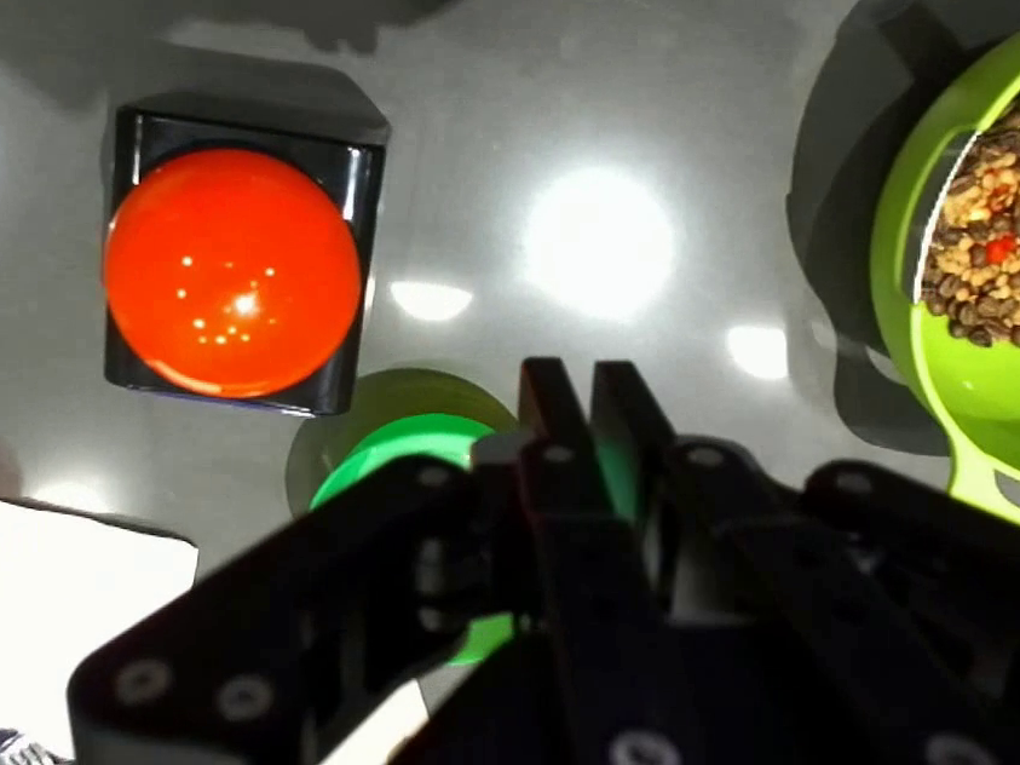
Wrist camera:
Q: Do you know how wide the red button is? No need to be exact.
A: 0.09 m
